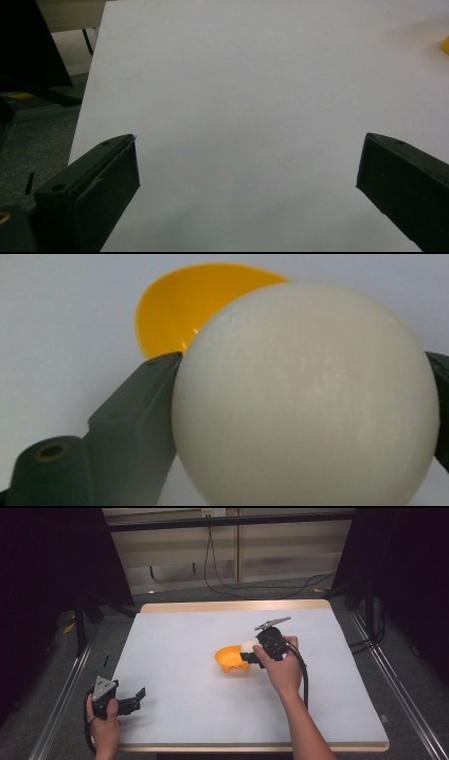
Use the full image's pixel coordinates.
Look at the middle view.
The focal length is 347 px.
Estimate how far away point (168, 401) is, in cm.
8.3
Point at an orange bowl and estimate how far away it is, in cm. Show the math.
Pixel: (188, 312)
Edge pixels: (137, 337), (244, 265)
Size in the image = sqrt((244 - 137)**2 + (337 - 265)**2) = 129 px
True size ~ 6.4 cm
Distance from the camera = focal length * true size / size in the image = 347 * 6.4 / 129 = 17.2 cm
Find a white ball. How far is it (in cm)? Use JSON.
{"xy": [304, 417], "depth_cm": 6.9}
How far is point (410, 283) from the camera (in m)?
0.223
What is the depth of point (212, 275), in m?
0.182
